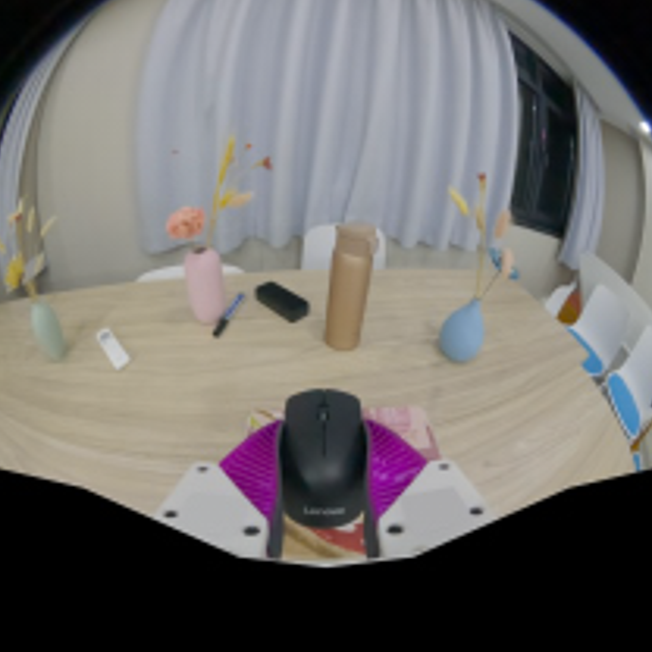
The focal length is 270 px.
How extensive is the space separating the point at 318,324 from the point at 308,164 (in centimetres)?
67.3

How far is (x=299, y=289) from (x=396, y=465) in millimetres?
563

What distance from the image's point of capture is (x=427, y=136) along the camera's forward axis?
813 millimetres

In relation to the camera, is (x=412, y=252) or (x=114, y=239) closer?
(x=114, y=239)

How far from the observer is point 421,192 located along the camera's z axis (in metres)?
0.955

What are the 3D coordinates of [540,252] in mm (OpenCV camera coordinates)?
(1623, -543, 1530)

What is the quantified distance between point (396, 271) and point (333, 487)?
73.9 centimetres

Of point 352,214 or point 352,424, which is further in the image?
point 352,214

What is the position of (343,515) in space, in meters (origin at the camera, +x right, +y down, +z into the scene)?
(0.008, 0.092, 0.109)

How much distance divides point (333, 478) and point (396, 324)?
0.483m

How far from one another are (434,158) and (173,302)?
108.8cm

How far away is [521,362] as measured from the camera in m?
0.489

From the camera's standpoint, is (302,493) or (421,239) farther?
(421,239)

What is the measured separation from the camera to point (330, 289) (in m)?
0.430

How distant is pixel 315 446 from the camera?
0.384 ft

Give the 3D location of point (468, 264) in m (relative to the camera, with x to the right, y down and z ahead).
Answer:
(0.807, -0.341, 1.376)

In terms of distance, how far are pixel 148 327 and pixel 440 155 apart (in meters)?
1.209

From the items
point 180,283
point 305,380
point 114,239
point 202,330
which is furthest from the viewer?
point 114,239

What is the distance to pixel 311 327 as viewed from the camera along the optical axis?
528mm

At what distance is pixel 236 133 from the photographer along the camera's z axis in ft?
2.328

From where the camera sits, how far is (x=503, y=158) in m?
0.960

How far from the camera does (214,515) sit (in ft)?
0.217

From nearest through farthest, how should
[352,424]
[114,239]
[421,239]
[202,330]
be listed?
[352,424] → [202,330] → [114,239] → [421,239]
